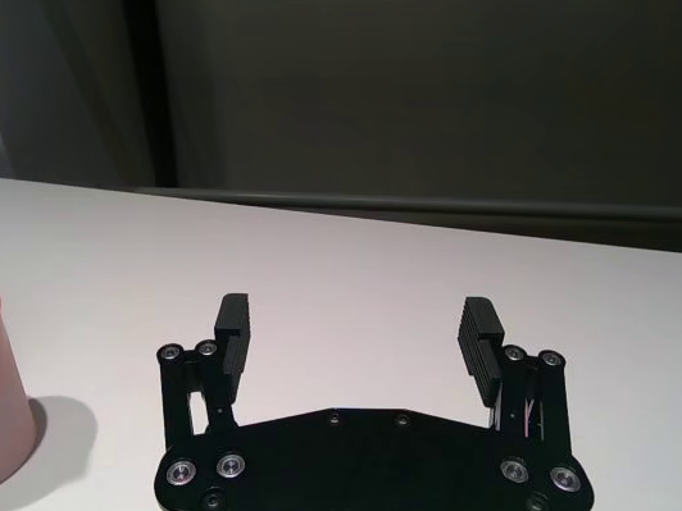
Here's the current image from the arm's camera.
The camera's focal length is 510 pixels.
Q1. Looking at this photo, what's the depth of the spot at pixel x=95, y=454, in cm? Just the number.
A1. 25.3

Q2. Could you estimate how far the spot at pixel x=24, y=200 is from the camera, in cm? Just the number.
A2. 50.1

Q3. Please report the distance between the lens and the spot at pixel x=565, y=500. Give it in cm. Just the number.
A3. 10.3

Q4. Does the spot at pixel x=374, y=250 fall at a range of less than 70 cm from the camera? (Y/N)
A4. Y

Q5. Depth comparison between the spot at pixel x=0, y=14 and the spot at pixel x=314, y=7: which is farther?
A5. spot at pixel x=314, y=7

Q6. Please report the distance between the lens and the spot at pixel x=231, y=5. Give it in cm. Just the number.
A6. 82.3

